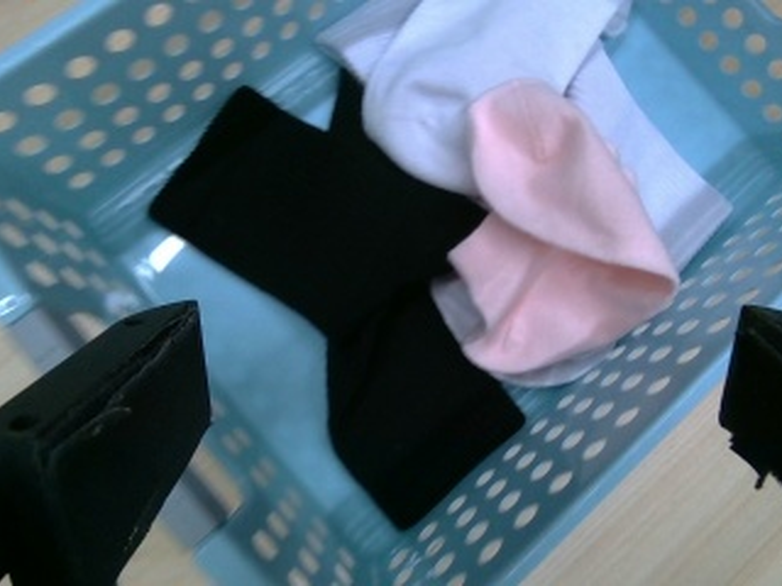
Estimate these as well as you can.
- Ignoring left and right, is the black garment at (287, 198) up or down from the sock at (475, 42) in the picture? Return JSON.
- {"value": "down"}
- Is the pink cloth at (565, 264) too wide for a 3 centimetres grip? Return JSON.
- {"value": true}
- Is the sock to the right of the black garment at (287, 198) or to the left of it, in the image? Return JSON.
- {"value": "right"}
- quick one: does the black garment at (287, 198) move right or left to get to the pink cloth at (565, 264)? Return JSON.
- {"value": "right"}
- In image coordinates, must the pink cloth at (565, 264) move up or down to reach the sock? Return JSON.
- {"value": "up"}
